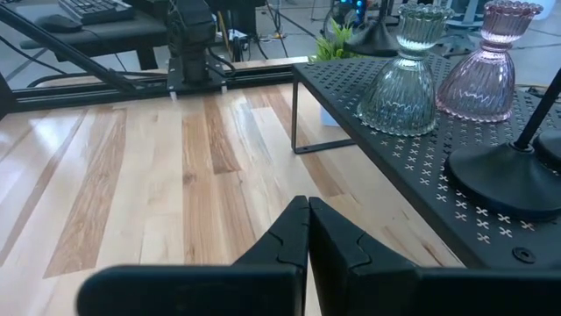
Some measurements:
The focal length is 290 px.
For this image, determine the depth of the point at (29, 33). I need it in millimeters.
478 millimeters
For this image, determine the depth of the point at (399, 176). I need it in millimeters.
196 millimeters
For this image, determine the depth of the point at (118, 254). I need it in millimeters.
297 millimeters
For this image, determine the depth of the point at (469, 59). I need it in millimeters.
264 millimeters
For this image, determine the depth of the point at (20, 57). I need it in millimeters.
600 millimeters
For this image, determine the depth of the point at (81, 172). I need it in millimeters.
403 millimeters
